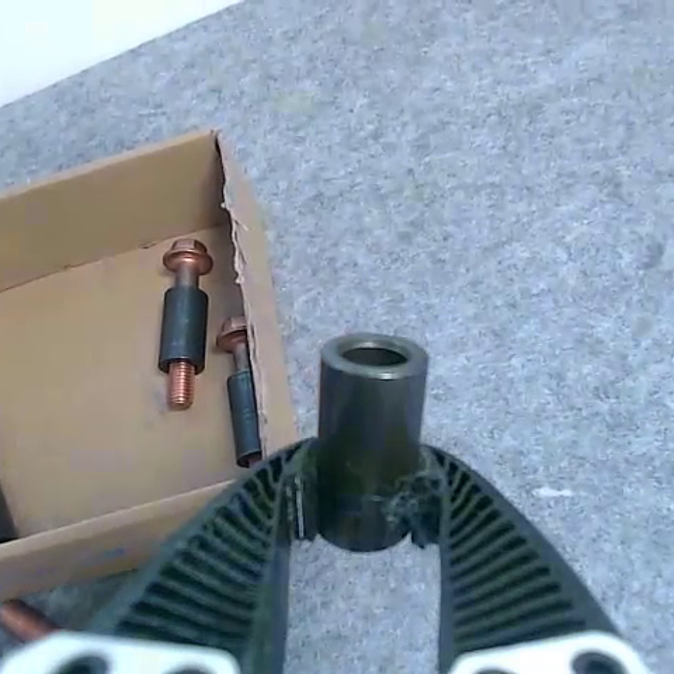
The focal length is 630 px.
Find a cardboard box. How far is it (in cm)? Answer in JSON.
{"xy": [52, 280], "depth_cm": 30.1}
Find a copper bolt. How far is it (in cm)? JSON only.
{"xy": [21, 621], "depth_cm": 22.5}
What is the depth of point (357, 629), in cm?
21.1
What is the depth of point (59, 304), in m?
0.29
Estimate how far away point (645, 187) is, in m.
0.27
